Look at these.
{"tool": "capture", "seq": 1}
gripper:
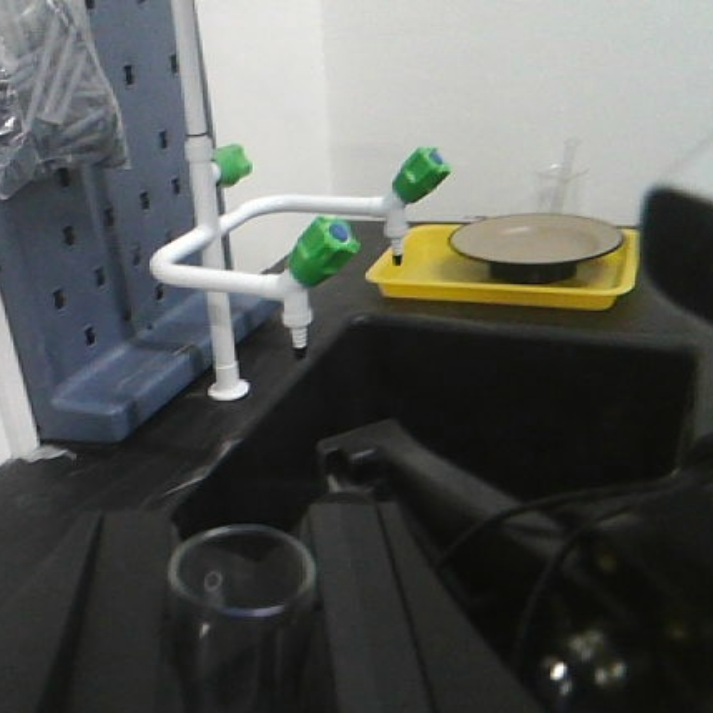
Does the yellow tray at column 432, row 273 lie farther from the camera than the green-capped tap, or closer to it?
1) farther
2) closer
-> 1
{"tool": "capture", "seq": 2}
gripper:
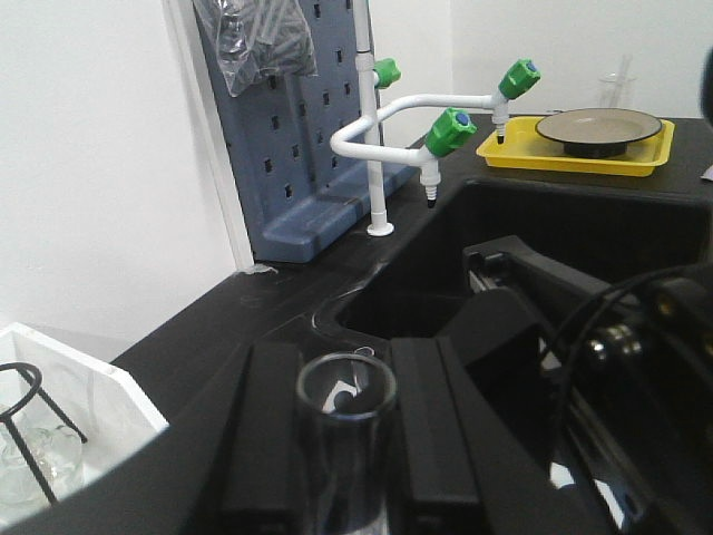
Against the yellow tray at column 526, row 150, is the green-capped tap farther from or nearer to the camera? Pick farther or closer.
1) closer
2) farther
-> 1
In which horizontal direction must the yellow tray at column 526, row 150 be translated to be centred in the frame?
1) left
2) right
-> 1
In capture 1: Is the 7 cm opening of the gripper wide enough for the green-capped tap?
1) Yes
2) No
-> 1
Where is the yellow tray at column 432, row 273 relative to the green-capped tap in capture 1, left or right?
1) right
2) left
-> 1
